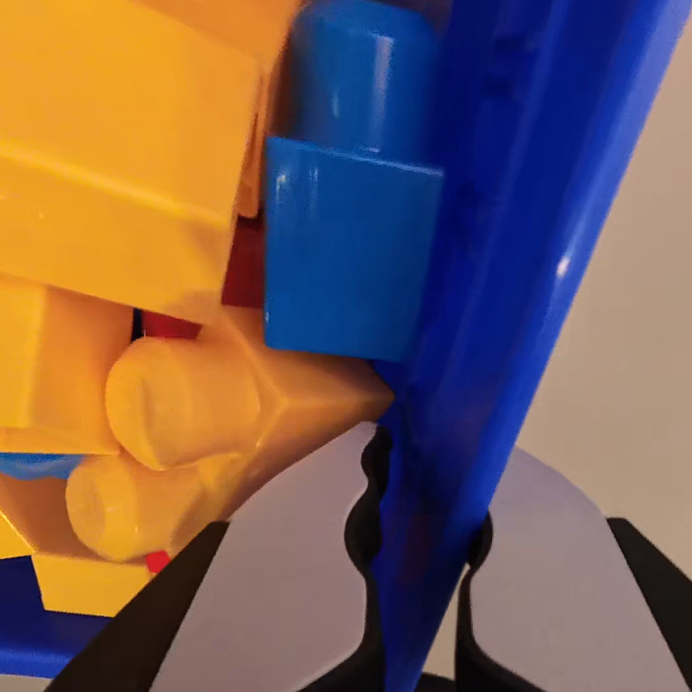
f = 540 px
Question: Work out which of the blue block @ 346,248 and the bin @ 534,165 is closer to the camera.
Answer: bin

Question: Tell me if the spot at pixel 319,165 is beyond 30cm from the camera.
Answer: no

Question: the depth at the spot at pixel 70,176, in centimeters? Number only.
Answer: 9.5

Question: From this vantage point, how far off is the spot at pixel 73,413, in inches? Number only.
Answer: 5.0

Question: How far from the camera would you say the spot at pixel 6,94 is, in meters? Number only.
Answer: 0.095

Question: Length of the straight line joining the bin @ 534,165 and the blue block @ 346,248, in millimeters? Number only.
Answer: 42

